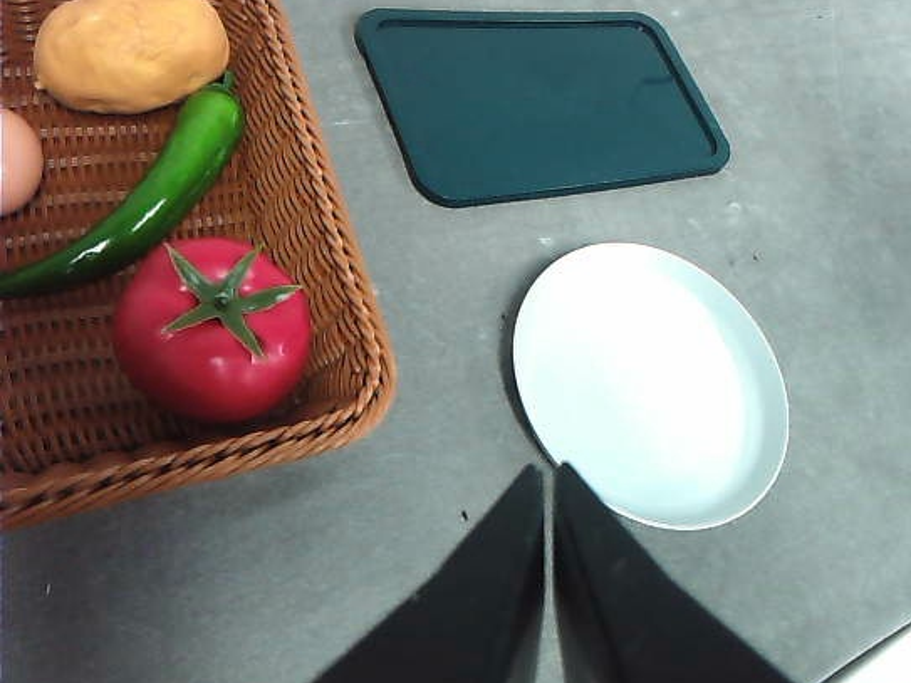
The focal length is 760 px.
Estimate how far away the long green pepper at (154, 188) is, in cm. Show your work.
Actual size ≈ 13.4 cm
Opposite edges: (44, 291), (241, 108)
Size in pixels = sqrt((241 - 44)^2 + (291 - 108)^2) = 269 px
Distance from the camera = focal length * actual size / size in pixels = 760 * 13.4 / 269 = 37.9 cm
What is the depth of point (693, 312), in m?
0.517
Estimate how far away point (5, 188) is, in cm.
35.0
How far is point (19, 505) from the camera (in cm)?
27.5
